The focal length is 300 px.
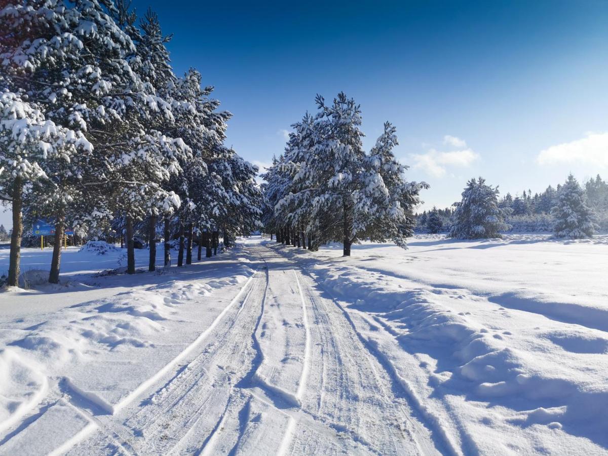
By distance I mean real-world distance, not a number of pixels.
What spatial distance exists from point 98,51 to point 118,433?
39.1 feet

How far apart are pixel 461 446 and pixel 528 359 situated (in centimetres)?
188

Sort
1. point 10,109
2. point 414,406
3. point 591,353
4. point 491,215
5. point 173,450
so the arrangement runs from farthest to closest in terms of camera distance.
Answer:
point 491,215 → point 10,109 → point 591,353 → point 414,406 → point 173,450

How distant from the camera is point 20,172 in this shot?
294 inches

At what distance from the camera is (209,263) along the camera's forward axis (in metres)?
20.3

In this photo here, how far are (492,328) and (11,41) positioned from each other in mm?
13777

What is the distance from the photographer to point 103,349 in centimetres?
459

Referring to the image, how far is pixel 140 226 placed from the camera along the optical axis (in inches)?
822

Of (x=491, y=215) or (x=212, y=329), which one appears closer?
(x=212, y=329)

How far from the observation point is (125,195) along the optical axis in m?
11.5

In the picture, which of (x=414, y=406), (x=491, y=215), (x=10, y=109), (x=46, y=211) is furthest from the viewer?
(x=491, y=215)

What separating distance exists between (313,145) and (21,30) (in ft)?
49.7

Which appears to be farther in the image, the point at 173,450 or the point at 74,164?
the point at 74,164

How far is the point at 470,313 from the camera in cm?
611

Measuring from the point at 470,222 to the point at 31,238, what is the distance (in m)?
69.2

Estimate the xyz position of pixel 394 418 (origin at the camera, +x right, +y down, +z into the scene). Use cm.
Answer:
(89, 187, 299)

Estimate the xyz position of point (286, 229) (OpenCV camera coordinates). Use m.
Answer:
(-2.43, 0.17, 41.19)

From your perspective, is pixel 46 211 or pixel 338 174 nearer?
pixel 46 211

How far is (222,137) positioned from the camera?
1953 centimetres

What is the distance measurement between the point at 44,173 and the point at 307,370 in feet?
27.2

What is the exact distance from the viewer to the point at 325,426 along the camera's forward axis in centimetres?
281

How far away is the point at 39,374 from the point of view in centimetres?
359

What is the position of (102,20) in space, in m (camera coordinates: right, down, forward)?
(-6.16, -6.35, 9.31)
